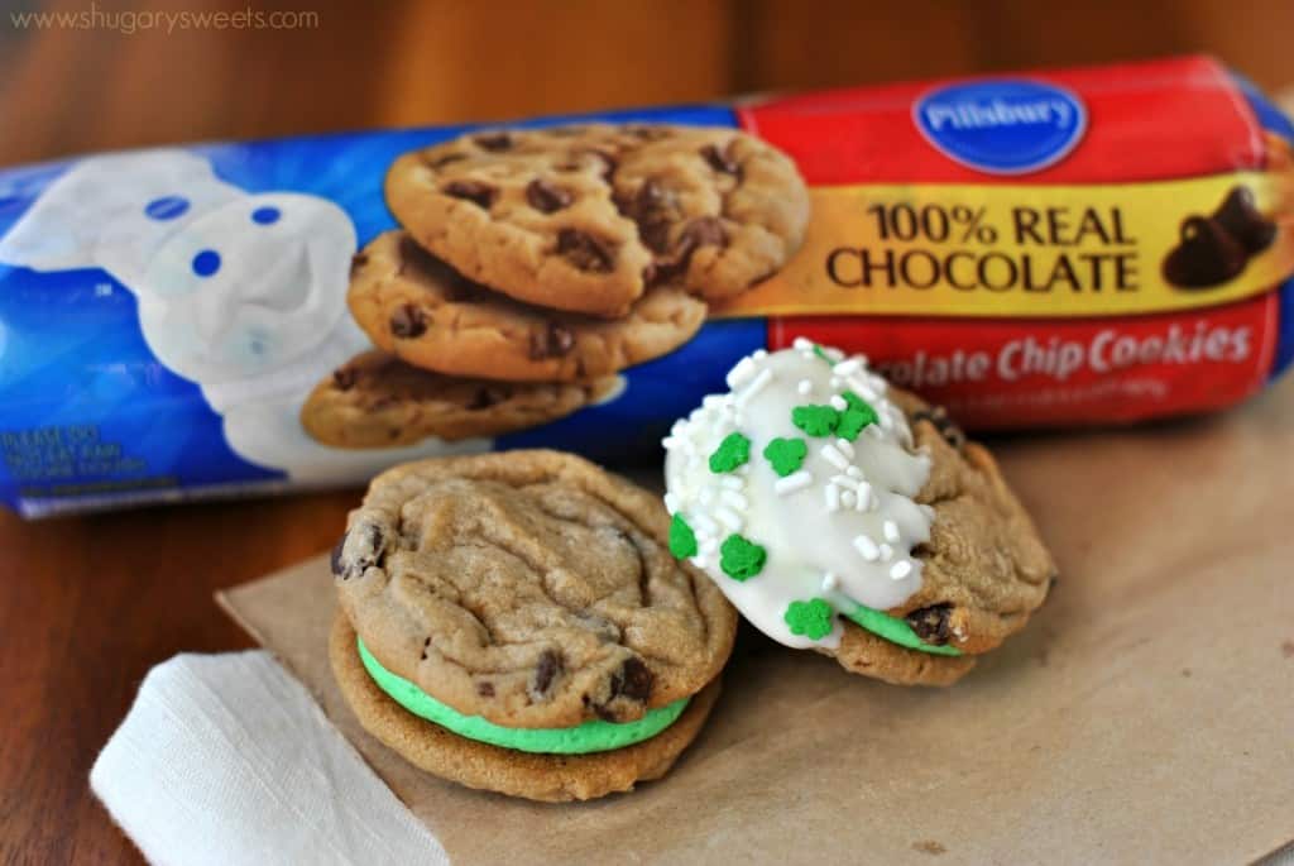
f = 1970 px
Q1. What gripper opening do I need for the cookie sandwich at pixel (x=523, y=626)? In cm, please. Reply in plain English.
A1. It measures about 6.4 cm.

Q2. What's the white icing on cookie's width? In cm, please. Reply in plain English.
A2. I'd put it at 3.8 cm.

Q3. Say how far the green buttercream filling at pixel (x=522, y=737) is from the cookie sandwich at pixel (x=523, y=626). In cm, please. Reply in plain English.
A3. Around 1.7 cm, point to point.

